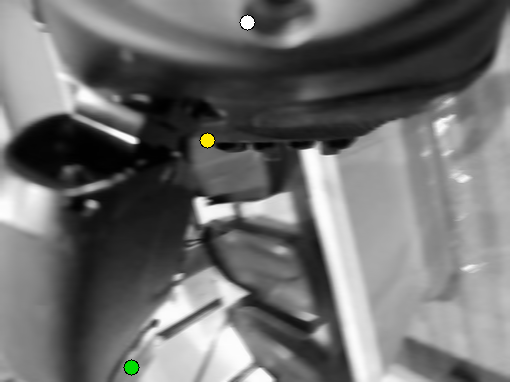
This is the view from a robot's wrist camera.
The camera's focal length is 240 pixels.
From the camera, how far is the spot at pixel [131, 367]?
The spot at pixel [131, 367] sits about 0.074 m away.

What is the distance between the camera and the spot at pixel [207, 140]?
Estimated at 0.072 m.

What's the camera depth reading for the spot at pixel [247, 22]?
About 0.042 m.

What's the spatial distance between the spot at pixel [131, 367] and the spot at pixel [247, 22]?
Best guess: 0.097 m.

